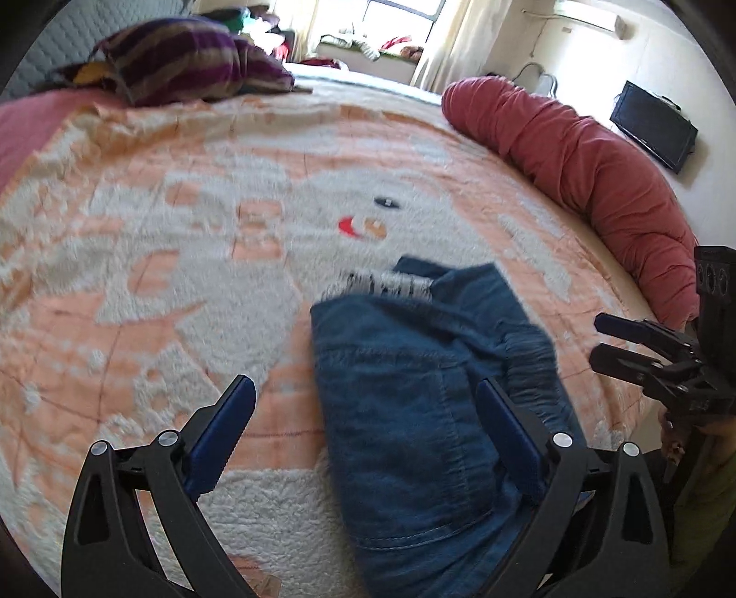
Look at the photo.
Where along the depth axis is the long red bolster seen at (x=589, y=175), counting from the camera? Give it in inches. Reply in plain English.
In camera coordinates, the long red bolster seen at (x=589, y=175) has a depth of 19.6 inches.
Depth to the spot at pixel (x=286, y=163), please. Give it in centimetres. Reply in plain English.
The range from the camera to the spot at pixel (x=286, y=163) is 34.4 centimetres.
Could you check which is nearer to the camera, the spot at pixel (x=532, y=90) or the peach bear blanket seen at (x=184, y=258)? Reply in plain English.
Of the spot at pixel (x=532, y=90) and the peach bear blanket seen at (x=184, y=258), the one in front from the camera's view is the peach bear blanket seen at (x=184, y=258).
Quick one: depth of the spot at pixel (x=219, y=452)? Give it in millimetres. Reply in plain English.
The camera sees the spot at pixel (x=219, y=452) at a depth of 72 millimetres.
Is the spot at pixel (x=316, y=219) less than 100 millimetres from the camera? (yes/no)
no
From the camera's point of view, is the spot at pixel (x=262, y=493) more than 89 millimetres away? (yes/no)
yes
